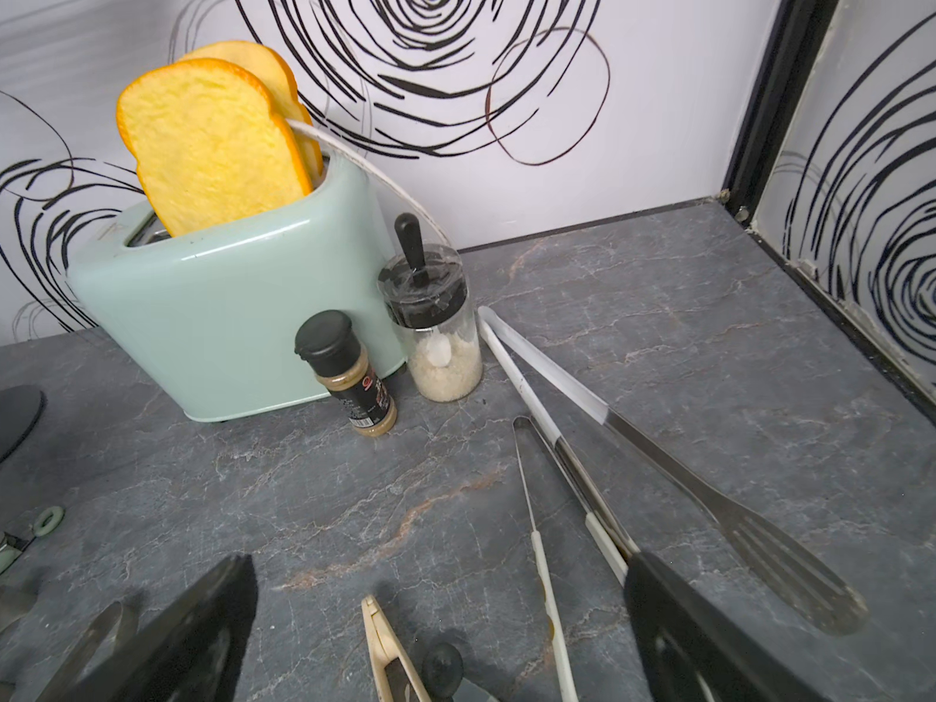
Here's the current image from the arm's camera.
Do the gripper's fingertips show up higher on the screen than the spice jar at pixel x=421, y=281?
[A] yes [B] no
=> B
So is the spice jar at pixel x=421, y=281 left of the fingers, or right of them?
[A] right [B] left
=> B
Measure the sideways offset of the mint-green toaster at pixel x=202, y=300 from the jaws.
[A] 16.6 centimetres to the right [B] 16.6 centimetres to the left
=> B
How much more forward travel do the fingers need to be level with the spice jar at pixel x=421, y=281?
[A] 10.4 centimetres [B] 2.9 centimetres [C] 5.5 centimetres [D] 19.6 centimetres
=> D
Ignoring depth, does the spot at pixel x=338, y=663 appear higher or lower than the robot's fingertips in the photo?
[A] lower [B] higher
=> A
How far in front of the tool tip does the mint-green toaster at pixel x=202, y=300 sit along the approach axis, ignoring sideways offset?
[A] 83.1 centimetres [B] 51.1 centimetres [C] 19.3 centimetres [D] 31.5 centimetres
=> C
